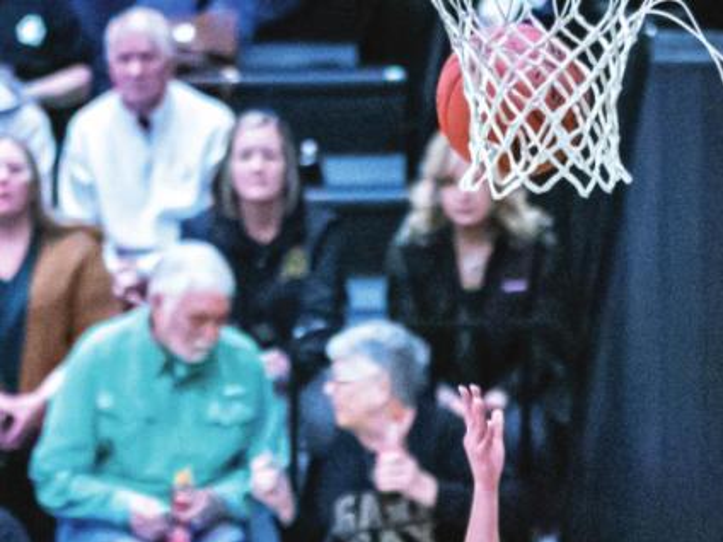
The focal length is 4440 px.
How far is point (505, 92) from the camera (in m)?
8.590
